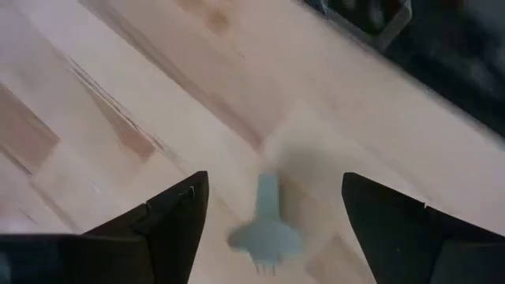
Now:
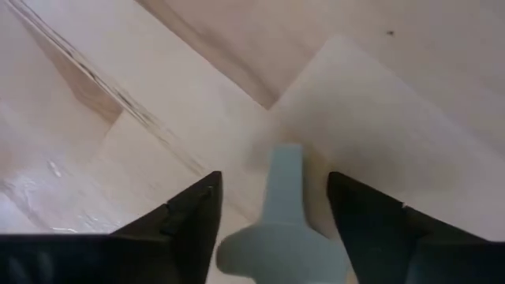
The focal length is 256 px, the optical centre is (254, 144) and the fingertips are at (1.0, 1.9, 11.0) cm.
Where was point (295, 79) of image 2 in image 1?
[274, 130]
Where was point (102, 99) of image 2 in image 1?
[140, 142]
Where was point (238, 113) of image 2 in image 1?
[236, 152]
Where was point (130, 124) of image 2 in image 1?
[161, 160]
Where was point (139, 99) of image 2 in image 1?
[167, 142]
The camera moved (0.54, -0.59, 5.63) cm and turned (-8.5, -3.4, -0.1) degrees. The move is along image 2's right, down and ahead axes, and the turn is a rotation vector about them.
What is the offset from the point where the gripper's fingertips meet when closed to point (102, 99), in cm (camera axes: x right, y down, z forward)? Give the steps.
Same point in image 1: (140, 142)
Lens distortion: small
With the camera's turn undone = (140, 142) rotated by (8.5, 3.4, 0.1) degrees = (157, 104)
Shift in x = 157 - 102 = 55 px
Pixels from centre = 157 - 254 = -97 px
Depth = (focal length * move right - pixels from centre * move ahead) / shift = (256 * 0.54 - (-97) * 5.63) / 55 = (138.24 - (-546.11)) / 55 = 684.35 / 55 = 12.4 cm
Right of the camera = (x - centre x) * depth / focal length = (102 - 254) * 12.4 / 256 = -7.4 cm
Down from the camera = (y - centre y) * depth / focal length = (99 - 144) * 12.4 / 256 = -2.2 cm
Offset = (right, down, depth) - fingertips = (-7.4, -2.2, 12.4) - (1.0, 1.9, 11.0) = (-8.4, -4.1, 1.4) cm
Between the fingers? no
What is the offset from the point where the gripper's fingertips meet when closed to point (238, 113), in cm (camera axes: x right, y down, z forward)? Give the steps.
Same point in image 1: (236, 152)
Lens distortion: small
With the camera's turn undone = (236, 152) rotated by (8.5, 3.4, 0.1) degrees = (251, 114)
Shift in x = 251 - 238 = 13 px
Pixels from centre = 251 - 254 = -3 px
Depth = (focal length * move right - pixels from centre * move ahead) / shift = (256 * 0.54 - (-3) * 5.63) / 13 = (138.24 - (-16.89)) / 13 = 155.13 / 13 = 11.9 cm
Right of the camera = (x - centre x) * depth / focal length = (238 - 254) * 11.9 / 256 = -0.7 cm
Down from the camera = (y - centre y) * depth / focal length = (113 - 144) * 11.9 / 256 = -1.4 cm
Offset = (right, down, depth) - fingertips = (-0.7, -1.4, 11.9) - (1.0, 1.9, 11.0) = (-1.7, -3.3, 0.9) cm
Between the fingers? no
